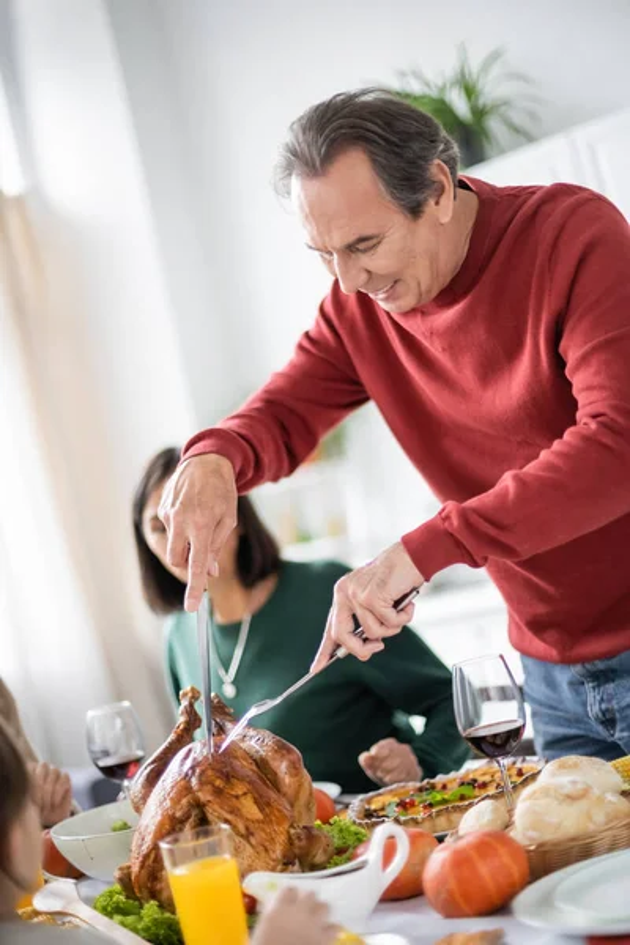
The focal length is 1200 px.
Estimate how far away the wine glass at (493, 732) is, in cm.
129.7
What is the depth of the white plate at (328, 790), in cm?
173.3
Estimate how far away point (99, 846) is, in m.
1.472
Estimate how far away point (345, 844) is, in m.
1.336
